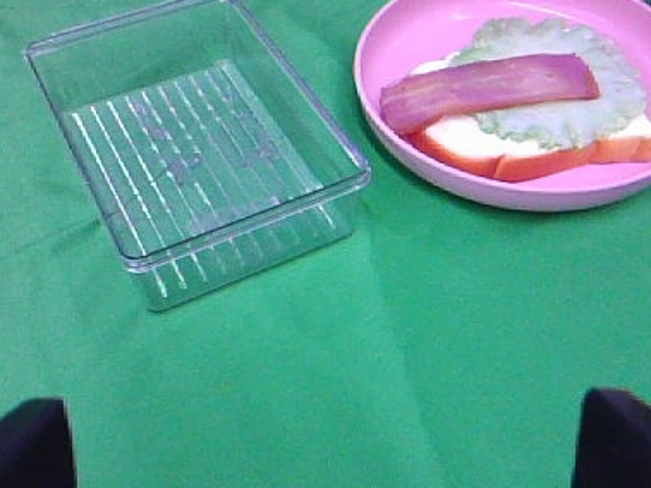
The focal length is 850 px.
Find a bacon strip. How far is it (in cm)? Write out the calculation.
Location: (418, 100)
Edges: (380, 110), (590, 69)
Span in pixels = √((590 - 380)² + (110 - 69)²) = 214 px
Real span ≈ 12.8 cm
Depth = focal length × real span / span in pixels = 850 × 12.8 / 214 = 50.8 cm
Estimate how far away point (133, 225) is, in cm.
47.3
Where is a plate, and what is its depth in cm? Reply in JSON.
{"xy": [430, 19], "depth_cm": 57.2}
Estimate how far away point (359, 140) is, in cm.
51.8
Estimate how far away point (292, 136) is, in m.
0.511
